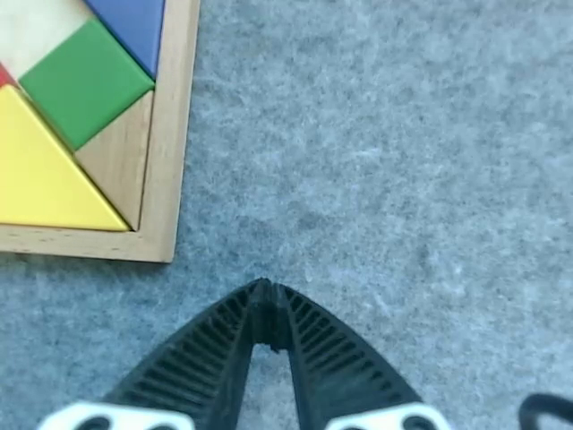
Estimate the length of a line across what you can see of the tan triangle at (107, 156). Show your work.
Real span ≈ 2.4 cm
Opposite edges: (75, 153), (145, 161)
Span in pixels = √((145 − 75)² + (161 − 153)²) = 70 px
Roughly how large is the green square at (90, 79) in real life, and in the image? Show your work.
Real span ≈ 3.5 cm
Opposite edges: (45, 117), (124, 51)
Span in pixels = √((124 − 45)² + (117 − 51)²) = 103 px
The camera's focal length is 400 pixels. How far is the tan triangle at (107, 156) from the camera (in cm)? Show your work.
Distance from the camera = focal length × real span / span in pixels = 400 × 2.4 / 70 = 13.7 cm
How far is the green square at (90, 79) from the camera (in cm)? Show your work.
Distance from the camera = focal length × real span / span in pixels = 400 × 3.5 / 103 = 13.6 cm
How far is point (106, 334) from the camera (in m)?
0.14
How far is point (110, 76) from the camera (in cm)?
13.8
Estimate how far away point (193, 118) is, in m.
0.14
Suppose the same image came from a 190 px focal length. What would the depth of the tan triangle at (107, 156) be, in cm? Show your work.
Distance from the camera = focal length × real span / span in pixels = 190 × 2.4 / 70 = 6.5 cm
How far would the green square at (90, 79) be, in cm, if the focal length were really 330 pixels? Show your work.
Distance from the camera = focal length × real span / span in pixels = 330 × 3.5 / 103 = 11.2 cm
